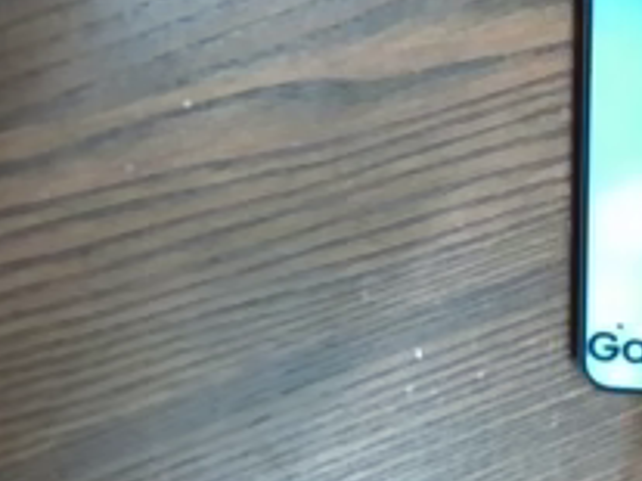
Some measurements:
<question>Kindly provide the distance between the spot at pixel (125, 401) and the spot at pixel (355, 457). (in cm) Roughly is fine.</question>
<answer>6</answer>
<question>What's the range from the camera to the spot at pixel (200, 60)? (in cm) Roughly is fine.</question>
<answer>24</answer>
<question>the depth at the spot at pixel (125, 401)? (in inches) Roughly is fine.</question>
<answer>10</answer>
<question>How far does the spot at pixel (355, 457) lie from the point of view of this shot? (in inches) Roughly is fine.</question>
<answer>11</answer>
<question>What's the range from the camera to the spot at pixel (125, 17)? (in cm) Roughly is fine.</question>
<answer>24</answer>
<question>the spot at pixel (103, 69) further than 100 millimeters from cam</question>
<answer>Yes.</answer>
